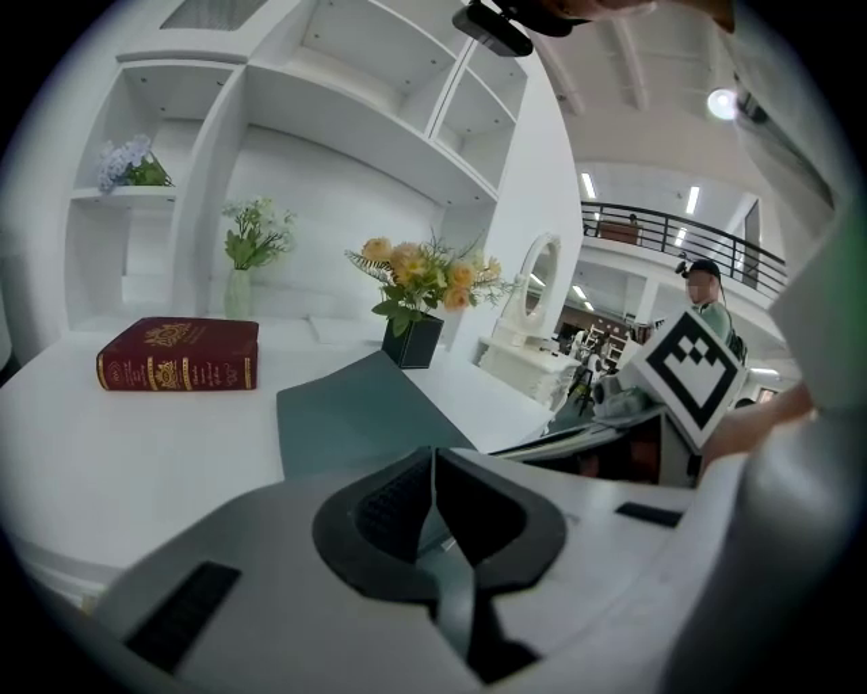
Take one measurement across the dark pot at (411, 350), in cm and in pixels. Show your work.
Physical size ≈ 12.2 cm
Edge pixels: (382, 342), (436, 342)
Size in the image = 436 - 382 = 54 px
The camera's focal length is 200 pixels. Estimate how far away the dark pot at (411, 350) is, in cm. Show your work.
Depth = focal length * physical size / size in the image = 200 * 12.2 / 54 = 45.2 cm
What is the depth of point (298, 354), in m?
0.348
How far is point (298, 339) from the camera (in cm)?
40.7
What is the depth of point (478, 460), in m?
0.089
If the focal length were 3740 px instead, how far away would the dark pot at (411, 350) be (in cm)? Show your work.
Depth = focal length * physical size / size in the image = 3740 * 12.2 / 54 = 845.0 cm
